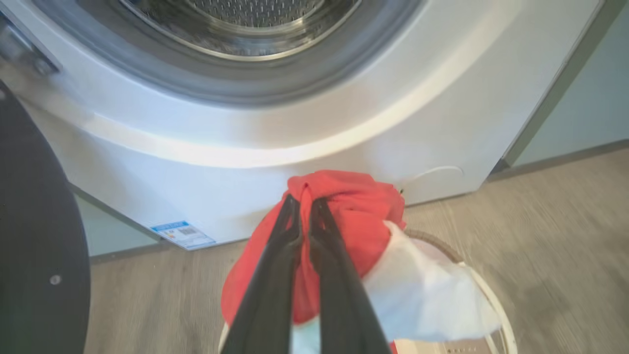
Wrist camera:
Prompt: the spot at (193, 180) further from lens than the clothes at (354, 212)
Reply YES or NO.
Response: YES.

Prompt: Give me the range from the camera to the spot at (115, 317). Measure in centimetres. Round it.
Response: Approx. 49cm.

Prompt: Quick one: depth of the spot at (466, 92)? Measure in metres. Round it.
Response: Approx. 0.26m.

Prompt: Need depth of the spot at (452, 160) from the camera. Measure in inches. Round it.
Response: Approx. 15in.

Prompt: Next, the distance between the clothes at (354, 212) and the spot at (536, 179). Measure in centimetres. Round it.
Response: Approx. 60cm.

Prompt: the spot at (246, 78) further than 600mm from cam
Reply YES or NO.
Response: NO.

